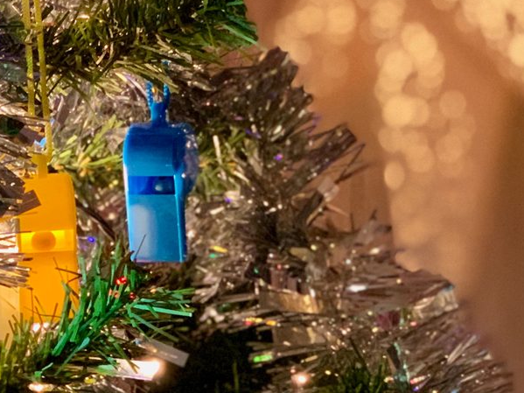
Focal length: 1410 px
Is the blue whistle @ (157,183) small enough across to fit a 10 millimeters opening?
no
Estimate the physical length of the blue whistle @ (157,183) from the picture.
approx. 59 millimeters
